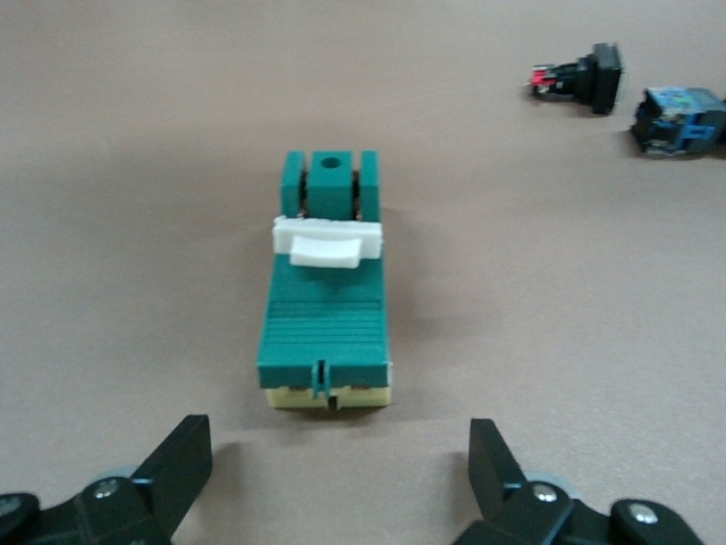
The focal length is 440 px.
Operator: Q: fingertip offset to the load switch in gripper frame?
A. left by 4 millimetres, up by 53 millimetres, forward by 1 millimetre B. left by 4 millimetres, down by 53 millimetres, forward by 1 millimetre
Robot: A. left by 4 millimetres, up by 53 millimetres, forward by 1 millimetre
